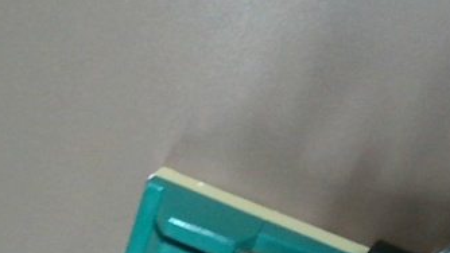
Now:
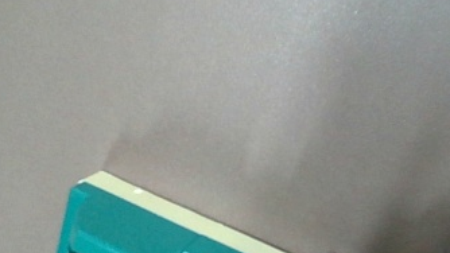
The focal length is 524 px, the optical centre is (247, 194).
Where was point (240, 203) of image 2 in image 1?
[297, 192]
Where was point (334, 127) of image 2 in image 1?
[386, 123]
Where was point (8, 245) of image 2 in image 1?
[65, 236]
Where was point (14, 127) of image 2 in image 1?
[76, 123]
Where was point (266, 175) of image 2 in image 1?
[322, 166]
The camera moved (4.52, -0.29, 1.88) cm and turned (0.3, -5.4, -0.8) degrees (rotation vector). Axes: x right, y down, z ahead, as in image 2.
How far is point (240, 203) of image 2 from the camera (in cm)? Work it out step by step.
In image 1: (297, 192)
Lens distortion: small
With the camera's turn undone = (297, 192) rotated by (-0.3, 5.4, 0.8) degrees = (347, 196)
Parallax in x = 347 − 240 = 107 px
Pixels from centre = 347 − 247 = 100 px
Depth = (focal length × move right − pixels from centre × move ahead) / parallax = (524 × 4.52 − 100 × 1.88) / 107 = (2368.48 − 188) / 107 = 2180.48 / 107 = 20.4 cm
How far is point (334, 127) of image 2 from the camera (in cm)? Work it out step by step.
In image 1: (386, 123)
Lens distortion: small
With the camera's turn undone = (386, 123) rotated by (-0.3, 5.4, 0.8) degrees = (441, 126)
Parallax in x = 441 − 334 = 107 px
Pixels from centre = 441 − 247 = 194 px
Depth = (focal length × move right − pixels from centre × move ahead) / parallax = (524 × 4.52 − 194 × 1.88) / 107 = (2368.48 − 364.72) / 107 = 2003.76 / 107 = 18.7 cm
